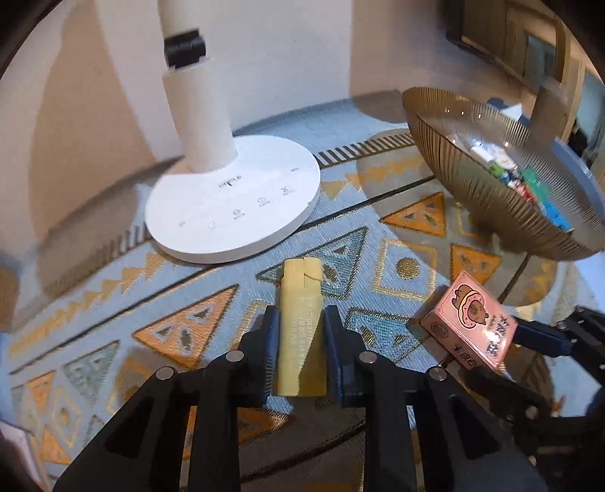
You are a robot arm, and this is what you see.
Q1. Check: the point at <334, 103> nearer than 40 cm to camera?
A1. Yes.

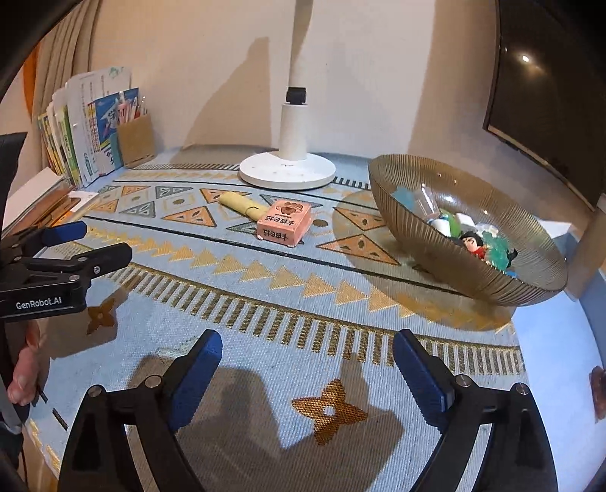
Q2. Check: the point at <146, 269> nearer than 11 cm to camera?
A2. No.

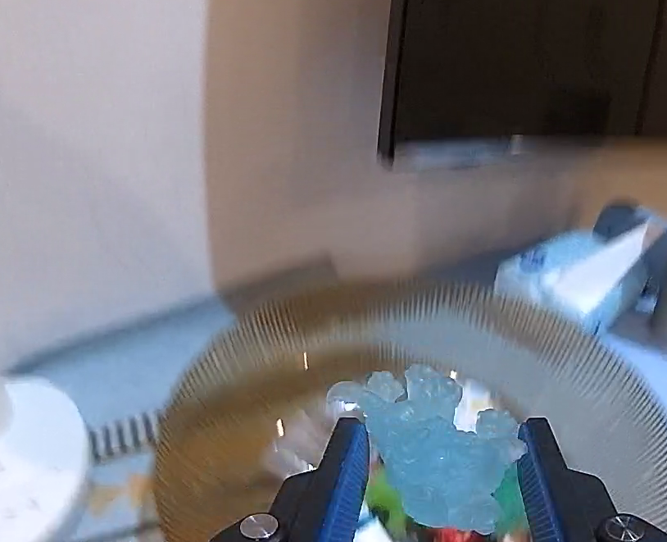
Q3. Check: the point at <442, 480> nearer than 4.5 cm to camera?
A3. No.

